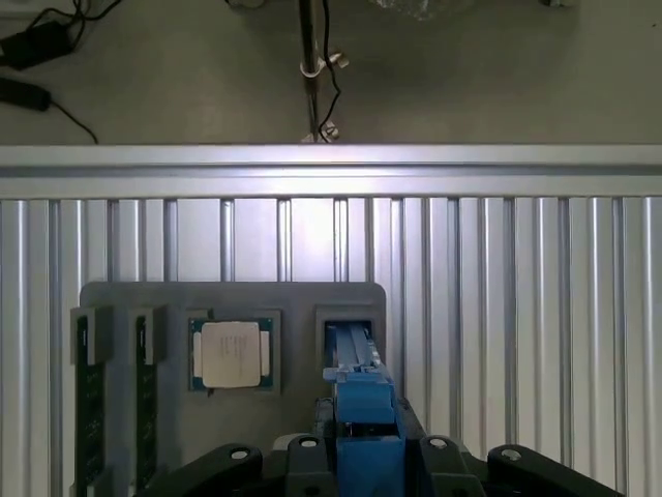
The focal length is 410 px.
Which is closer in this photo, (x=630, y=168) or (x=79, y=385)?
(x=79, y=385)

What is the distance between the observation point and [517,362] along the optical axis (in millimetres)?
288

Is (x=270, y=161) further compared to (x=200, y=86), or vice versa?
(x=200, y=86)

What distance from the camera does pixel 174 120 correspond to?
1.127m

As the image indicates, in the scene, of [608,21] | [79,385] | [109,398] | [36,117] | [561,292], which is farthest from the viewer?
[608,21]

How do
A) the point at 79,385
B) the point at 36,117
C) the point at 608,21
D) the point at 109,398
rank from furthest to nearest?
the point at 608,21
the point at 36,117
the point at 109,398
the point at 79,385

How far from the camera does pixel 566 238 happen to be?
11.52 inches

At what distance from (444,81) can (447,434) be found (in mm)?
1096

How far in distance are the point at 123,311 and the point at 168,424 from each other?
0.081 meters

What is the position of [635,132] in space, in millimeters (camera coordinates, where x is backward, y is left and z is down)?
(-1179, -895, -355)

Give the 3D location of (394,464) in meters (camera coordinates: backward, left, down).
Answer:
(-0.115, -0.018, 0.060)

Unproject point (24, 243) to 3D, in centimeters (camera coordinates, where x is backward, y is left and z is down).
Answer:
(-28.0, 21.3, -0.7)

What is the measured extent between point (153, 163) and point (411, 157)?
180 mm

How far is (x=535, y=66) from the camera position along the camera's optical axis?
1.172 m

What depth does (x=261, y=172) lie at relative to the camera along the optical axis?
0.939ft

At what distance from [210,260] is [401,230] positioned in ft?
0.445

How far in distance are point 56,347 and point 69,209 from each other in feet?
0.314

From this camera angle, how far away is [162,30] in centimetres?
112.9

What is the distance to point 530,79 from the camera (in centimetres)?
116.9

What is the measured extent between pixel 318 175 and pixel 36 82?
122.1cm

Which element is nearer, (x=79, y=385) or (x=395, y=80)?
(x=79, y=385)

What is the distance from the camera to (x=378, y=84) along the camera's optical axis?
1.147 m

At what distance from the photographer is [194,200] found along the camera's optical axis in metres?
0.284
